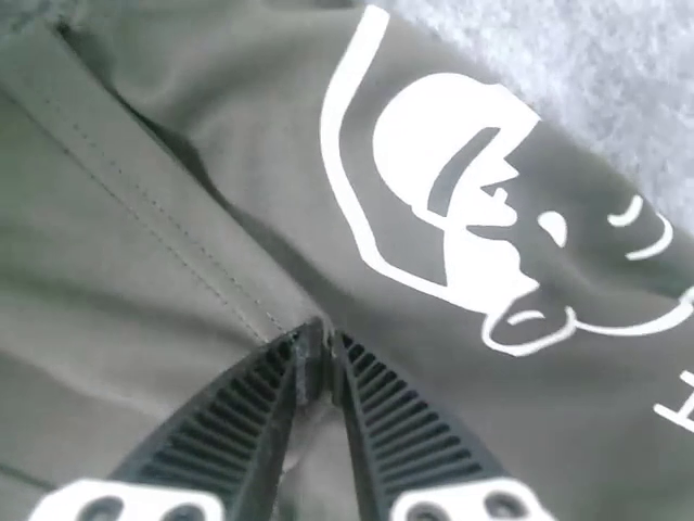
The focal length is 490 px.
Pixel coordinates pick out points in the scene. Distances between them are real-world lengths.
The spot at pixel <29, 59> and the spot at pixel <381, 92>: distance?
Answer: about 9.4 centimetres
How far off is the spot at pixel <185, 140> from whoever took this picture?
Answer: about 13.3 centimetres
Quick sanity check: the spot at pixel <496, 436> more than 7 centimetres out from the camera? Reply YES or NO.
Answer: YES
What's the 3D distance the spot at pixel <312, 267> to the spot at pixel <496, 436>?
Answer: about 7.2 centimetres
